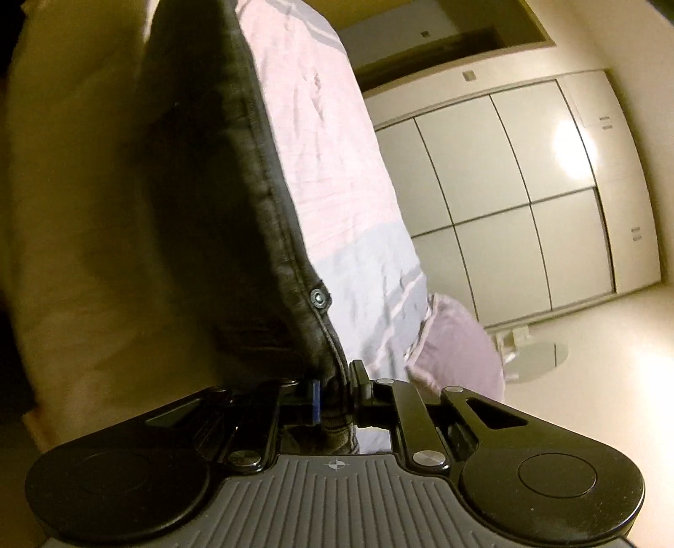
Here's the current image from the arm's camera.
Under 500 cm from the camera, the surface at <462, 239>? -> yep
